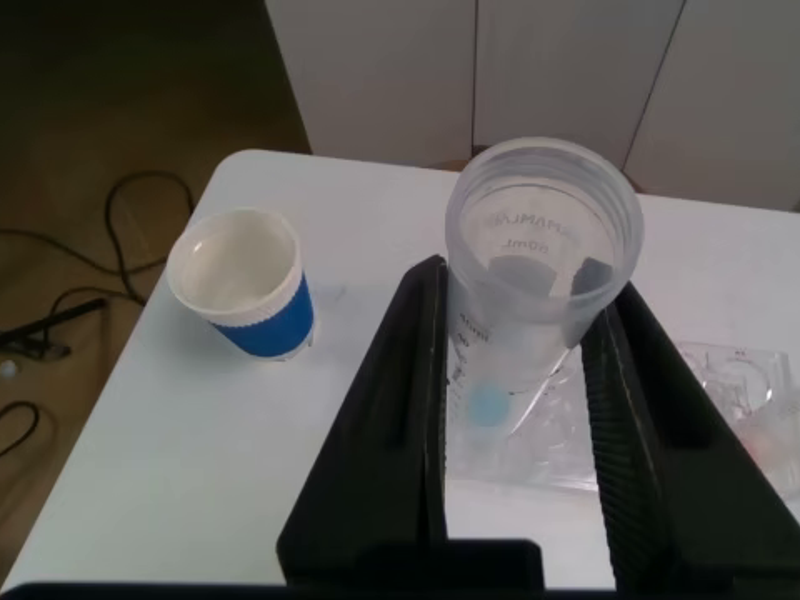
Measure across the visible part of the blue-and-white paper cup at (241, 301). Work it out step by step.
True span ~ 9.3 cm
Endpoints: (223, 214), (252, 354)
Apparent span = sqrt((252 - 223)**2 + (354 - 214)**2) = 143 px
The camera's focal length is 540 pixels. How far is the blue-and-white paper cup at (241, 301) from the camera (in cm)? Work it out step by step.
Depth = focal length * true span / apparent span = 540 * 9.3 / 143 = 35.1 cm
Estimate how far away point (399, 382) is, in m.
0.089
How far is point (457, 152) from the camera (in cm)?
139.1
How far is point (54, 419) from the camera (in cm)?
112.9
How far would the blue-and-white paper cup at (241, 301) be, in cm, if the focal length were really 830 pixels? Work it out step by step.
Depth = focal length * true span / apparent span = 830 * 9.3 / 143 = 54.0 cm
